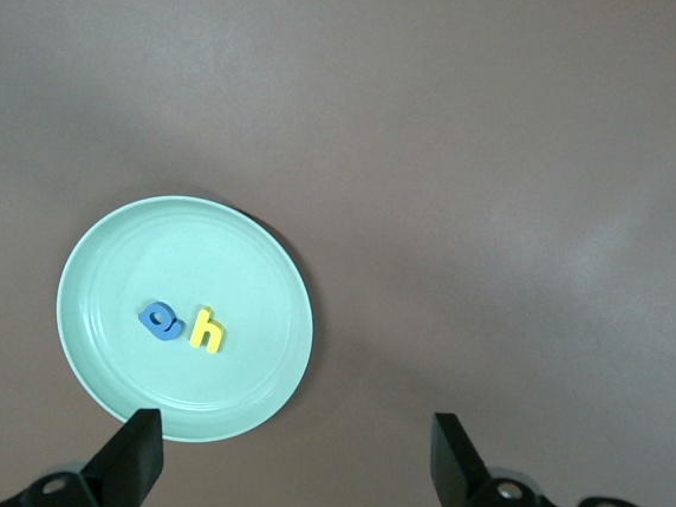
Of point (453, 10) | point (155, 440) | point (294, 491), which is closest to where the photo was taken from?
point (155, 440)

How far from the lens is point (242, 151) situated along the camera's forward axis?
0.349 m

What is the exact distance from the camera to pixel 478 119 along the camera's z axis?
0.343 m

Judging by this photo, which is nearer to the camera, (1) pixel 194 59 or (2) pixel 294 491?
(1) pixel 194 59

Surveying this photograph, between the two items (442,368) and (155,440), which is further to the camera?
(442,368)

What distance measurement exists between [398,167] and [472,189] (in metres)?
0.059

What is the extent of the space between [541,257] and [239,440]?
11.69 inches

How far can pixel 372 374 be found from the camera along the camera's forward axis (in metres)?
0.383

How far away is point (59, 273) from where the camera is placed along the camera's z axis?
36.9 centimetres

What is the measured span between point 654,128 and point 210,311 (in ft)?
1.197

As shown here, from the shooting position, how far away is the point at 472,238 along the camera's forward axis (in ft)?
1.182

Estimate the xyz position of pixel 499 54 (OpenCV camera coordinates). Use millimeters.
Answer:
(117, -143, 335)

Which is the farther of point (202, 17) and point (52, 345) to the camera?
point (52, 345)

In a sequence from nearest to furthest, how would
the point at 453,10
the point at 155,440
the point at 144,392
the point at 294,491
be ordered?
1. the point at 155,440
2. the point at 453,10
3. the point at 144,392
4. the point at 294,491

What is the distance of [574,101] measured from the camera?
0.340 m

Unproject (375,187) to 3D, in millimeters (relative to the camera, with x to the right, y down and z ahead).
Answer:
(28, -51, 353)

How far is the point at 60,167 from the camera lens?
0.352 metres

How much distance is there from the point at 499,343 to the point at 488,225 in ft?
0.324

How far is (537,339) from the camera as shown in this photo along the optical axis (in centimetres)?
37.6

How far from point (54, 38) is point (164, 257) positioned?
0.589 feet

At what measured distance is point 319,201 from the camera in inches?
14.00

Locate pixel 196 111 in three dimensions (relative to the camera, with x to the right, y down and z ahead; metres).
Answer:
(-0.106, -0.107, 0.343)

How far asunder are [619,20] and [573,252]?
0.168 metres
